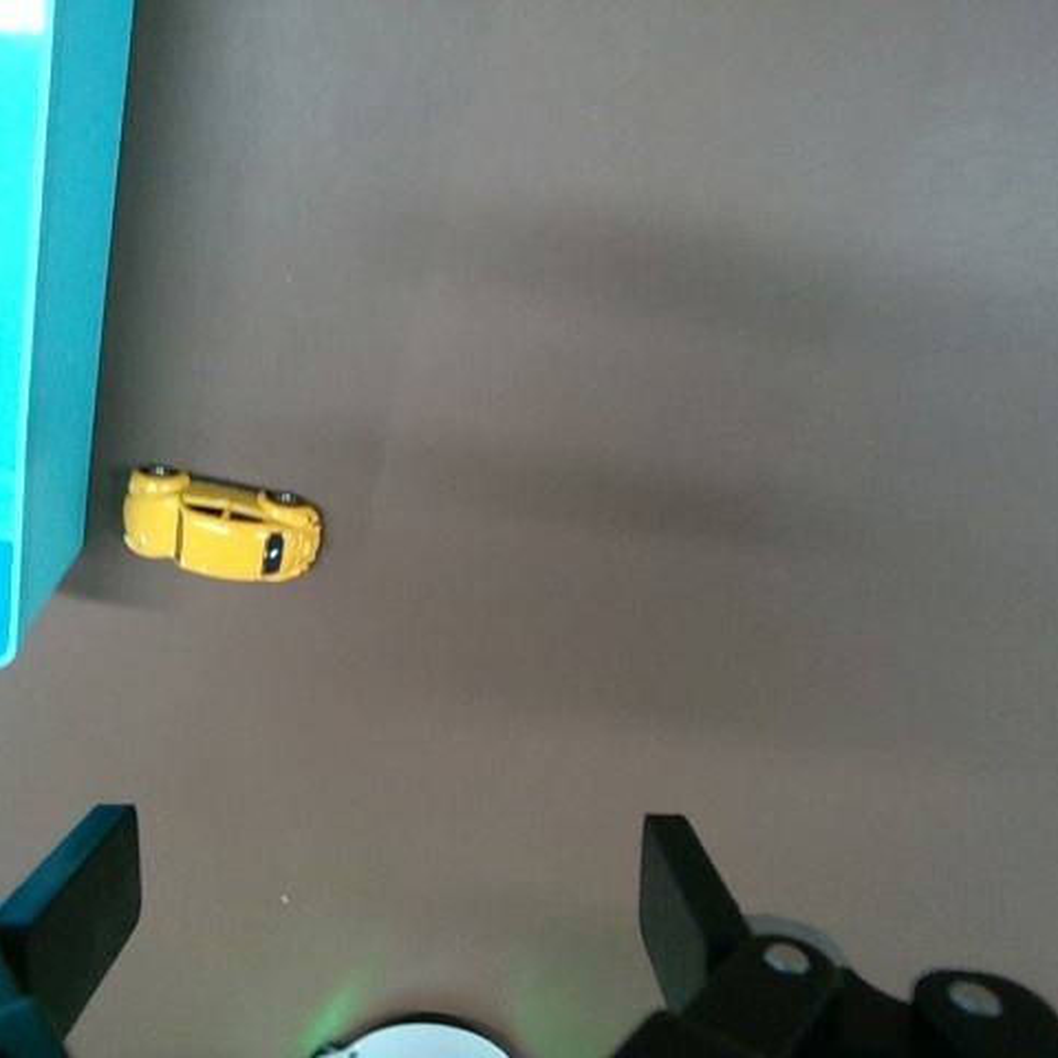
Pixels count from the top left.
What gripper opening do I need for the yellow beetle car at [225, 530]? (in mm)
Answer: Approximately 51 millimetres.
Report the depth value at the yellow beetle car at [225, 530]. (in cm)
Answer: About 44.5 centimetres from the camera.
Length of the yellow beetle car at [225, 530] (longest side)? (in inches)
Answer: About 4.1 inches.
